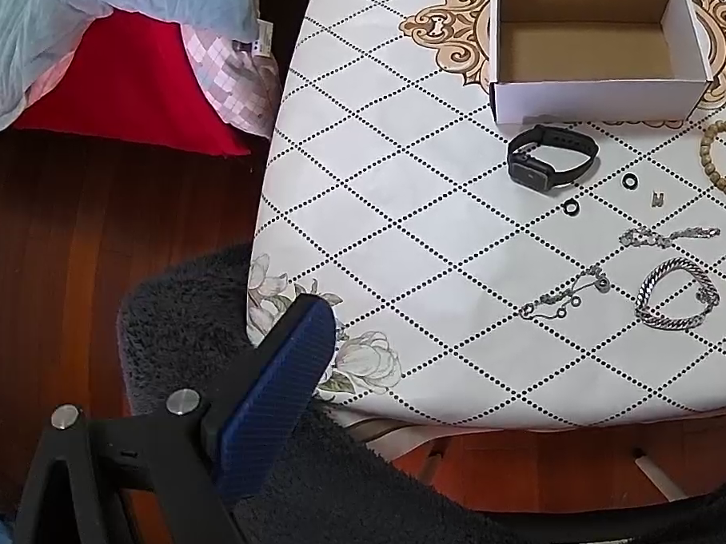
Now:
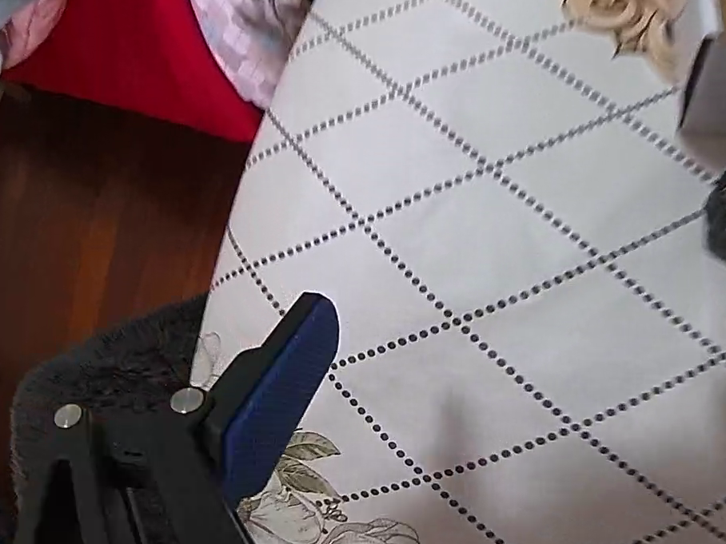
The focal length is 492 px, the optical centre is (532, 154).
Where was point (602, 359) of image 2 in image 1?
[464, 233]
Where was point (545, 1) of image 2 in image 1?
[427, 56]
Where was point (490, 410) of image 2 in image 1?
[415, 264]
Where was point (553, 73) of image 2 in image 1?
[431, 98]
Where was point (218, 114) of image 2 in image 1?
[207, 136]
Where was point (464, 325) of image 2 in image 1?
[398, 224]
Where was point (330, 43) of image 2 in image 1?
[308, 88]
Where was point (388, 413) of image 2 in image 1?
[366, 273]
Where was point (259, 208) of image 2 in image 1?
[283, 183]
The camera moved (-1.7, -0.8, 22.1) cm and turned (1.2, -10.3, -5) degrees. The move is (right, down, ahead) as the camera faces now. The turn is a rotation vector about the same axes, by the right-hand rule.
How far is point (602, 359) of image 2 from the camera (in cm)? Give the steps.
In image 1: (464, 233)
Lens distortion: too large to triangulate
Depth ~ 17.5 cm
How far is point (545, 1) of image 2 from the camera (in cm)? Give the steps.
In image 1: (427, 56)
Lens distortion: small
Without the rotation = (427, 56) rotated by (-1.2, 10.3, 5) degrees = (525, 64)
Shift in y = 64 - 1 = 63 px
Pixels from centre = 64 - 154 = -90 px
Depth = (focal length * move down - pixels from centre * move ahead) / shift = (492 * (-0.8) - (-90) * 22.1) / 63 = (-393.6 - (-1989)) / 63 = 1595.4 / 63 = 25.3 cm
